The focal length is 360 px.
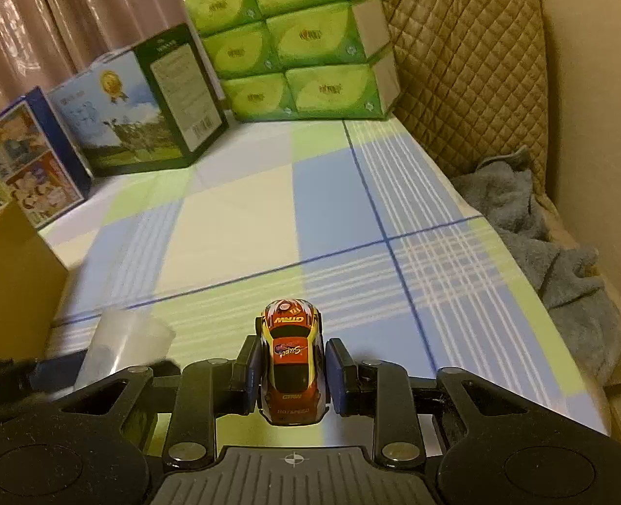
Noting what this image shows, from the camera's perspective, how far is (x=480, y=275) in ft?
0.834

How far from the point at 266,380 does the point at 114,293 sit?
301 millimetres

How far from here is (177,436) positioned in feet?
0.196

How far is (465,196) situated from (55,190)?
74.3cm

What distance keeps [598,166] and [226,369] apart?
83.3 centimetres

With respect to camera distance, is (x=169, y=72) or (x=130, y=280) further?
(x=169, y=72)

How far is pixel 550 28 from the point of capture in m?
0.555

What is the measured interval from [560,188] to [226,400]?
94.8 cm

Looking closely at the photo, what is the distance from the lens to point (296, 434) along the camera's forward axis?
20.2 centimetres

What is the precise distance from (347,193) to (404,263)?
11.5 cm

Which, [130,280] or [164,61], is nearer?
[130,280]

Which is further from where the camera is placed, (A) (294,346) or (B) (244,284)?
(B) (244,284)

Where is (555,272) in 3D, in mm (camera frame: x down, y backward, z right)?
(32, -514, 413)

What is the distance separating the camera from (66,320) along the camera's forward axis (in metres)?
0.340

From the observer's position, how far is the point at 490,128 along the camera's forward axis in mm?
644

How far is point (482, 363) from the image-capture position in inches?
8.10

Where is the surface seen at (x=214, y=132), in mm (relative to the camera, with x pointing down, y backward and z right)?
(-195, -556, -154)

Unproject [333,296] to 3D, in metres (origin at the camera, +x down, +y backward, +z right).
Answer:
(0.034, -0.279, 0.018)

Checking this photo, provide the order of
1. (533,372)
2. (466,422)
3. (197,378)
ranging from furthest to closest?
(533,372)
(197,378)
(466,422)

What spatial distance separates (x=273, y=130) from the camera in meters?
0.527

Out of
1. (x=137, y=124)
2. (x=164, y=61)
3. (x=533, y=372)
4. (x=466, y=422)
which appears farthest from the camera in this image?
(x=137, y=124)

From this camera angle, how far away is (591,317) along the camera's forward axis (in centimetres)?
47.2

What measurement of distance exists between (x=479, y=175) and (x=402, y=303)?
514 mm
